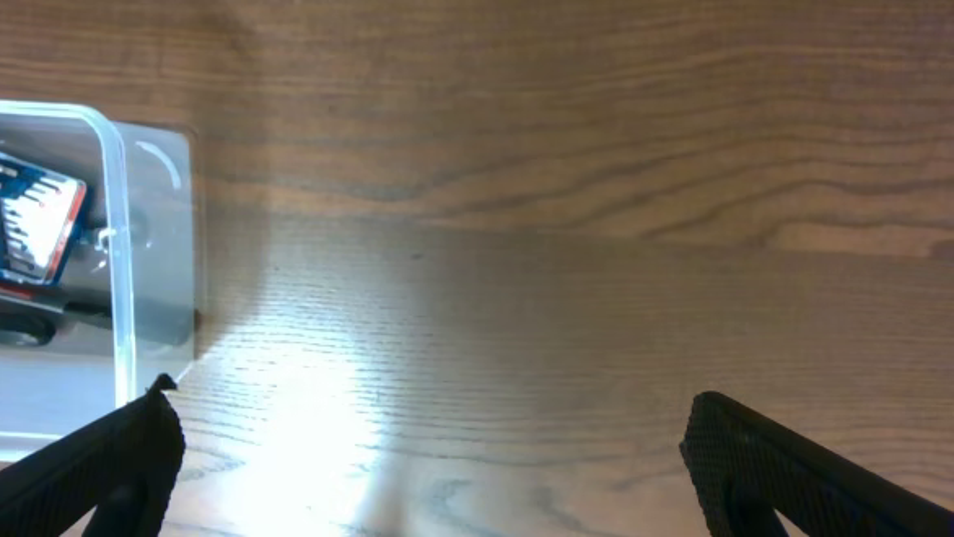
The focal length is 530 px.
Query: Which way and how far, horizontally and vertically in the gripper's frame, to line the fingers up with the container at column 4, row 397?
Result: 31.0 cm to the left, 19.0 cm down.
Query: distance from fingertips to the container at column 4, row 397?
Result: 42.8 cm.
